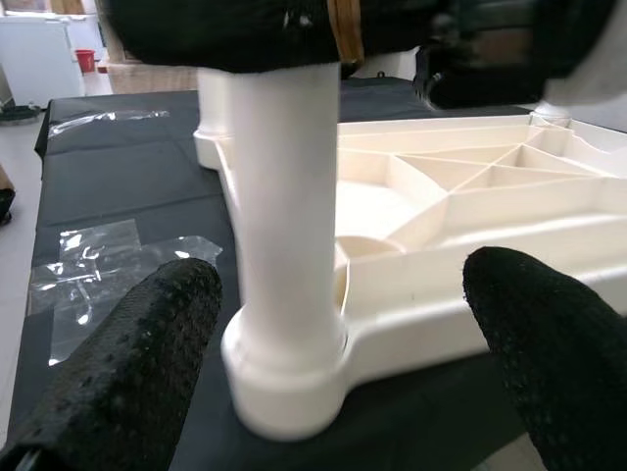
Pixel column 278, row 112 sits 12.0 centimeters from the camera.
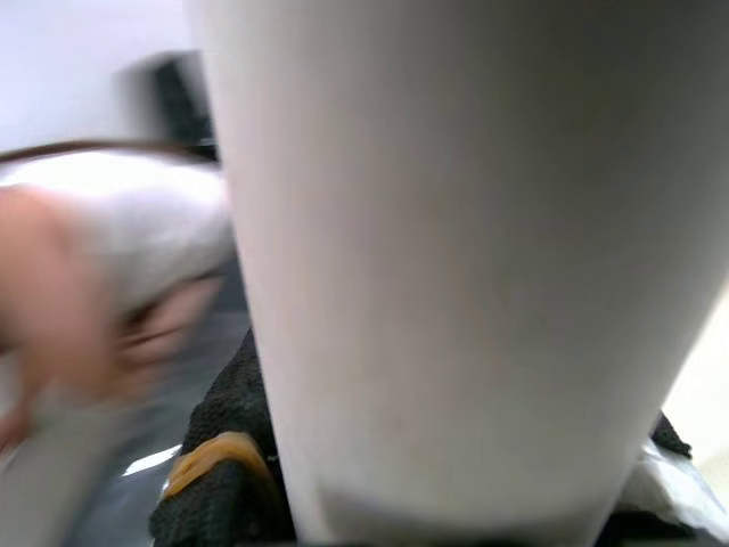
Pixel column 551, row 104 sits 4.0 centimeters from the camera.
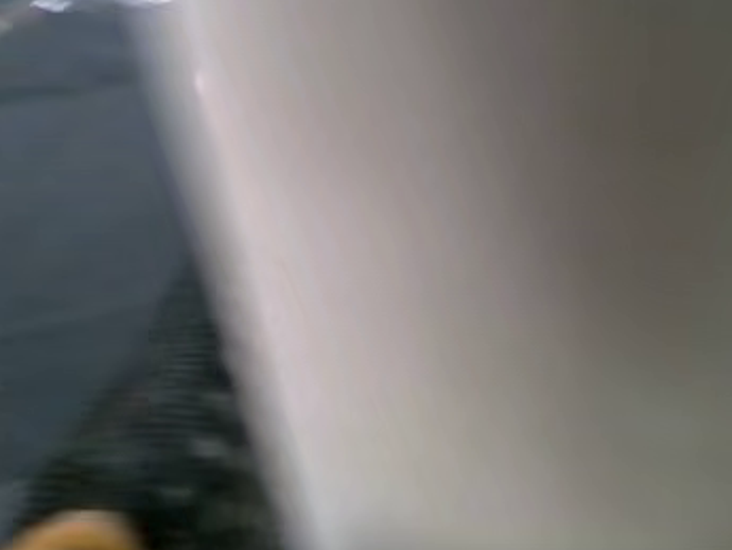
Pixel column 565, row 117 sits 4.9 centimeters from the camera.
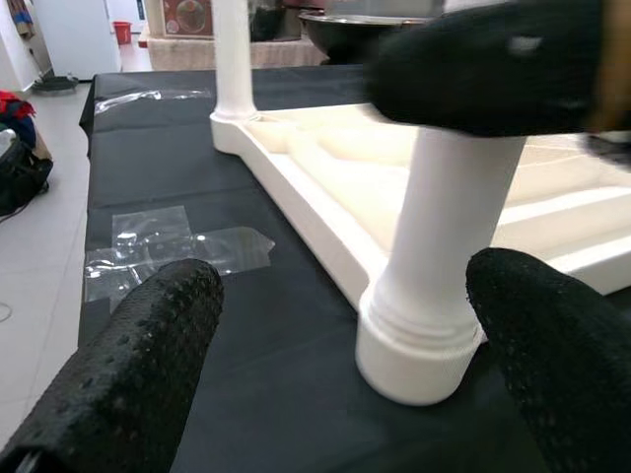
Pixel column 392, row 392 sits 18.9 centimeters from the camera.
